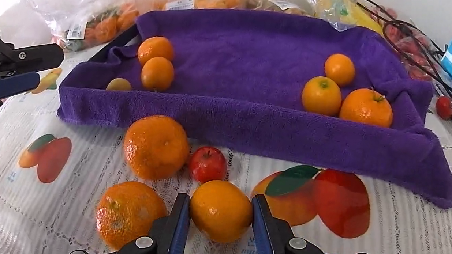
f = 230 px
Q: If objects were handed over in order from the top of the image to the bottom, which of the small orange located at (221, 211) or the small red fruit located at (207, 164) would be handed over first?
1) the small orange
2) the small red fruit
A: 2
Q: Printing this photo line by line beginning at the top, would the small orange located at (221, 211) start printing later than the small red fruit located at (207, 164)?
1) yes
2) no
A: 1
